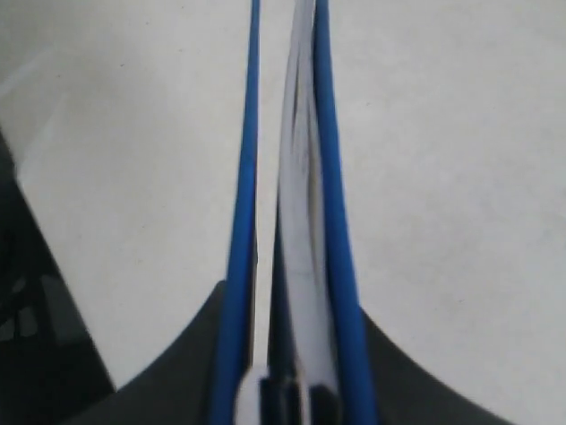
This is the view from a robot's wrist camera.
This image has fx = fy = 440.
### does the spot at <55, 377> sit closer to the lens than the spot at <534, 363> does
(A) Yes
(B) No
B

### depth of the spot at <377, 199>
(A) 14 inches
(B) 28 inches
A

### Q: distance between the spot at <377, 199> and the spot at <534, 363>?
(A) 10 inches
(B) 6 inches
(C) 15 inches
B

### What's the depth to the spot at <155, 242>?
(A) 15 inches
(B) 4 inches
(C) 8 inches
A

### Which of these two is further from the camera: the spot at <101, 351>, the spot at <237, 109>?
(A) the spot at <101, 351>
(B) the spot at <237, 109>
B

### Is the spot at <185, 373> less than 2 inches out from the lens?
(A) No
(B) Yes
A

